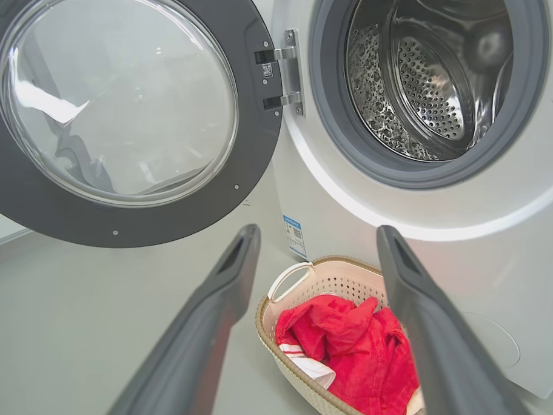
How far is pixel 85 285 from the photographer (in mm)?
860

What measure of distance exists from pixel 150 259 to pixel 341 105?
0.72 m

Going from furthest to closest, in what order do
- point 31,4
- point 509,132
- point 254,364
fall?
point 254,364
point 31,4
point 509,132

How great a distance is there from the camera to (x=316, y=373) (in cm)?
42.3

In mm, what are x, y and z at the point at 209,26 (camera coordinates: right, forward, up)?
(-96, 451, 258)

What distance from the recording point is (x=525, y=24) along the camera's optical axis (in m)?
0.27

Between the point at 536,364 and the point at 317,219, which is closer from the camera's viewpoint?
the point at 536,364

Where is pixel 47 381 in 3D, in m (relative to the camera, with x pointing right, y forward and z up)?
(-0.455, 0.586, -0.344)

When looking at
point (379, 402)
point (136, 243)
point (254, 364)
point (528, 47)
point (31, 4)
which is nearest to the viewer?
point (528, 47)

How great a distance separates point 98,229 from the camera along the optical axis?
46.2 centimetres

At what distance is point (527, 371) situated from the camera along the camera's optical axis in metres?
0.39

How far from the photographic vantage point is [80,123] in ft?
1.34

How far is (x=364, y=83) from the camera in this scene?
52.7 cm

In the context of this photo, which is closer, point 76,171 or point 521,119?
point 521,119

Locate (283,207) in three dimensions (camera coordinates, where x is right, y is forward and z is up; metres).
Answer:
(0.014, 0.718, 0.000)

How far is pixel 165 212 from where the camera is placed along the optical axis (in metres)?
0.49

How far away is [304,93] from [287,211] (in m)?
0.27

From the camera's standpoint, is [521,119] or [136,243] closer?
[521,119]

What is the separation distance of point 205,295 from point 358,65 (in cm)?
53.2

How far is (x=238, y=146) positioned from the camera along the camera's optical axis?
20.30 inches

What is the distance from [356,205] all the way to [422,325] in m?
0.49

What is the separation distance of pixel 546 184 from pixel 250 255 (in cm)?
37.0
